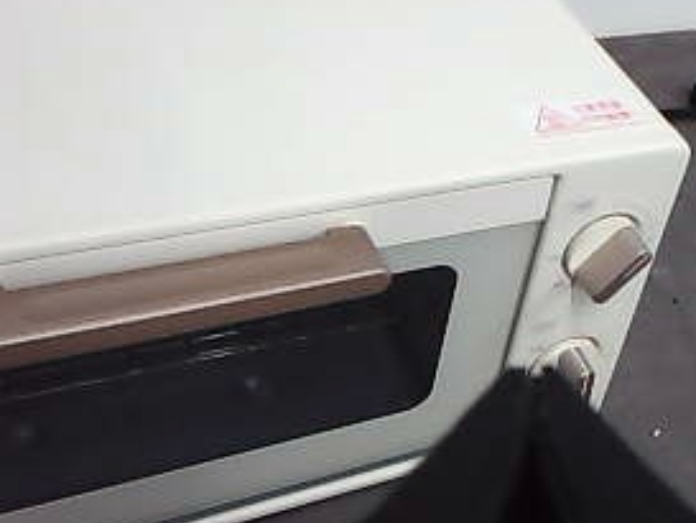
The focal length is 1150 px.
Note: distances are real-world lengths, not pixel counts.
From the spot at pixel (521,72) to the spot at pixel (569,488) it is 0.398m.
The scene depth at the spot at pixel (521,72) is 0.481m.
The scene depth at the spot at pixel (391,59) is 0.478m.
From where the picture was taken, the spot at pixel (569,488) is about 0.099m away.
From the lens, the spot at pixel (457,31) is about 0.502m away.
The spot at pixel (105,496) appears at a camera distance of 0.485m.
